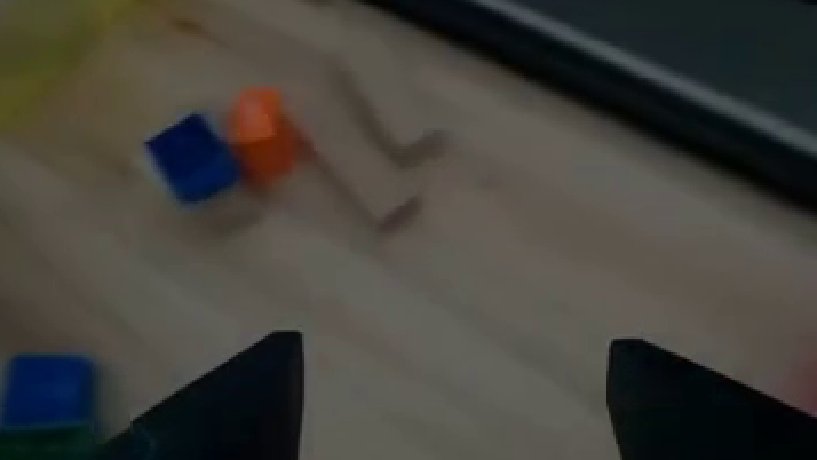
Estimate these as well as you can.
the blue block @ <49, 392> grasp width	3.8 cm.
